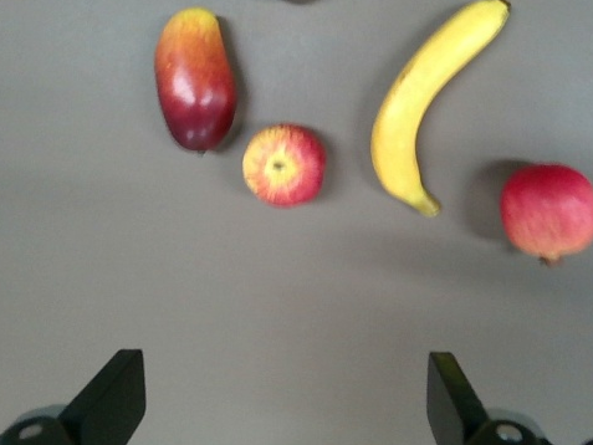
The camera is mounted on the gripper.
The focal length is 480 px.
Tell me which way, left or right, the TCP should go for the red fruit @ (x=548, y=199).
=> right
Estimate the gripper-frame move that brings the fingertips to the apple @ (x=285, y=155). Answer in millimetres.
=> left: 15, up: 74, forward: 237
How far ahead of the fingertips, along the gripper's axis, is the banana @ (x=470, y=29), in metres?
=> 0.238
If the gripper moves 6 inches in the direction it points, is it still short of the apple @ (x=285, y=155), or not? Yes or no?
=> yes
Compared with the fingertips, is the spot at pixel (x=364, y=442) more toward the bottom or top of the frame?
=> bottom
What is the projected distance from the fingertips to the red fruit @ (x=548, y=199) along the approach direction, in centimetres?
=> 21.5
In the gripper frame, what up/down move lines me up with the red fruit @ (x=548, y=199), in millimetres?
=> up: 40
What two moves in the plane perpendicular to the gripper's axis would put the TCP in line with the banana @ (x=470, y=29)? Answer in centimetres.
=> right: 13.4, up: 17.6
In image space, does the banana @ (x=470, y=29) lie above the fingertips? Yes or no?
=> yes
